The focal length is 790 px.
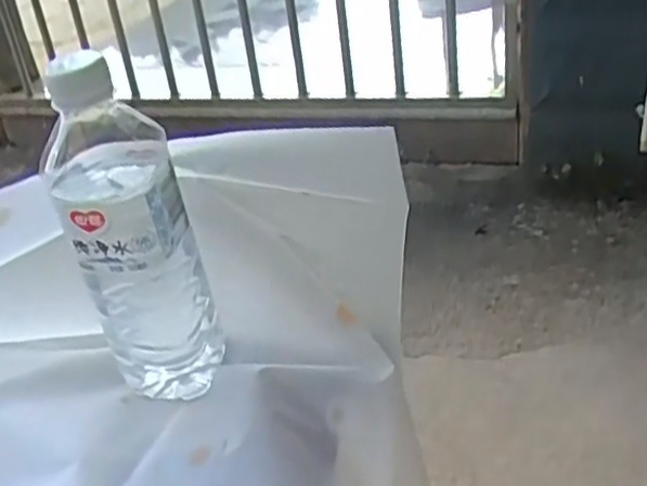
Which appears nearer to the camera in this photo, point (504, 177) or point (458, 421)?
point (458, 421)

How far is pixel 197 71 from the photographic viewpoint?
2187 millimetres

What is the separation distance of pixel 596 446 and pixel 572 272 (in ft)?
1.35

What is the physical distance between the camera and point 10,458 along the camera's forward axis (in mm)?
442

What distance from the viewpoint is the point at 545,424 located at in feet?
3.67

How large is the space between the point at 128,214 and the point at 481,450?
0.82 m

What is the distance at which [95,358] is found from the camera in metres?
0.51

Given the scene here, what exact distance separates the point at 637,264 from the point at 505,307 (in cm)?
26.0

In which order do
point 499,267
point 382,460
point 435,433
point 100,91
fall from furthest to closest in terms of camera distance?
point 499,267 > point 435,433 > point 382,460 > point 100,91

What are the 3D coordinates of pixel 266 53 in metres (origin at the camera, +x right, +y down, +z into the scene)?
(-0.167, -0.549, 2.285)

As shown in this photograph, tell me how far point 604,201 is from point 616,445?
24.87 inches

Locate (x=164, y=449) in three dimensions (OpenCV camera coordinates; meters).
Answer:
(-0.090, 0.116, 0.441)

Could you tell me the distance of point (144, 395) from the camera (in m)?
0.48

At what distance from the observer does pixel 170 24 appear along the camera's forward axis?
2.19m

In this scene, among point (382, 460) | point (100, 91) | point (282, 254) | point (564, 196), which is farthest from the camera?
point (564, 196)

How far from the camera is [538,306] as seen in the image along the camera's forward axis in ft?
4.46

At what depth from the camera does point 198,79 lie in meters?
2.19

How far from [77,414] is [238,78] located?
1738mm

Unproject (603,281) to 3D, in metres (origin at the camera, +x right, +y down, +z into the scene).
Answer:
(0.476, 0.066, 1.376)

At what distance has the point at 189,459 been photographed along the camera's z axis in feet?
1.39

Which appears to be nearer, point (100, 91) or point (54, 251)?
point (100, 91)

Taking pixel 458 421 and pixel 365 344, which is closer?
pixel 365 344

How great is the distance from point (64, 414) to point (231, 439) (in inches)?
4.60
